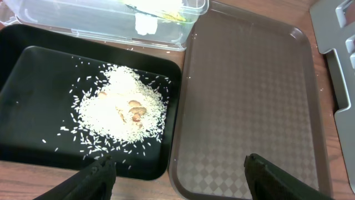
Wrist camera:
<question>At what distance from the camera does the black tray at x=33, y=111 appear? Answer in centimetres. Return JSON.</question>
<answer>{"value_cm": 26.5}</answer>
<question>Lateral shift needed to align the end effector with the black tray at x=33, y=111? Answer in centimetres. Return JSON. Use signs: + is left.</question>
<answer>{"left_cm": 21.6}</answer>
